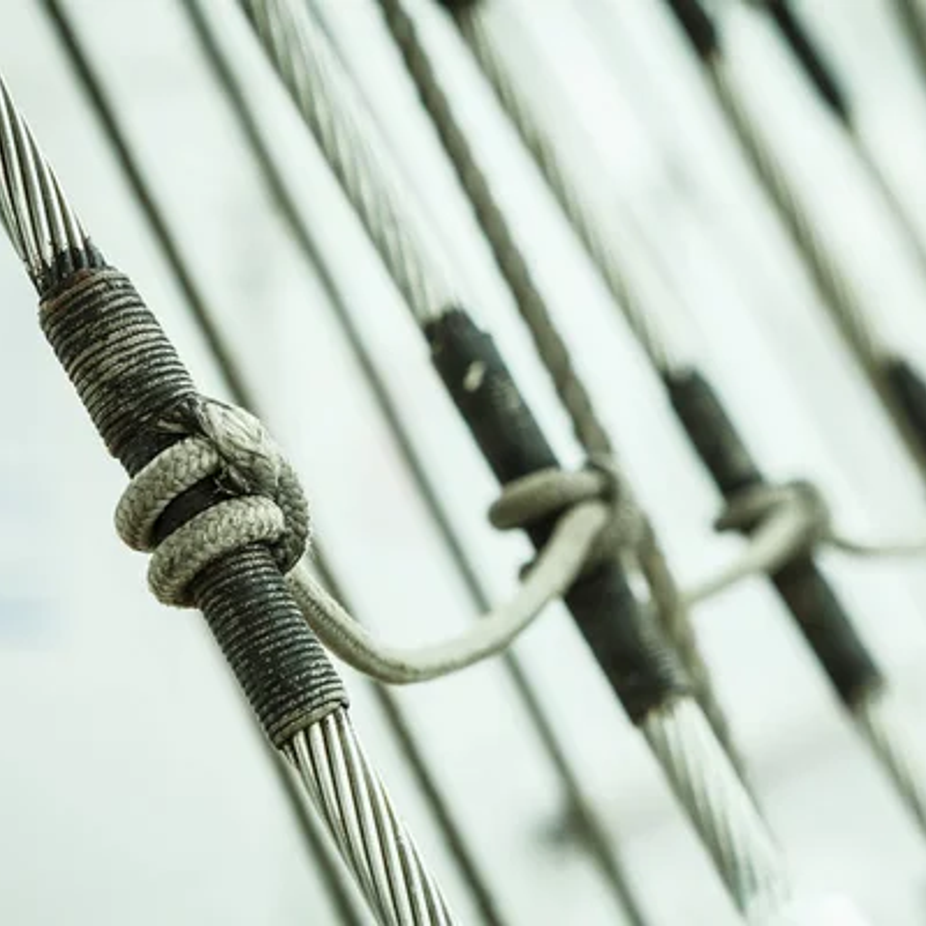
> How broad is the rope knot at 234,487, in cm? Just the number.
5.2
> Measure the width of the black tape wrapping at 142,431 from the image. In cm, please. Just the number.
2.3
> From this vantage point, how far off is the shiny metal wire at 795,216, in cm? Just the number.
114.4
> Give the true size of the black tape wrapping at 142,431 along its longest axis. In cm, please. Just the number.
15.1
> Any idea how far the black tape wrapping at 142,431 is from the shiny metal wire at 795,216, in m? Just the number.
0.495
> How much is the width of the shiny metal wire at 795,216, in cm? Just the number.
1.4
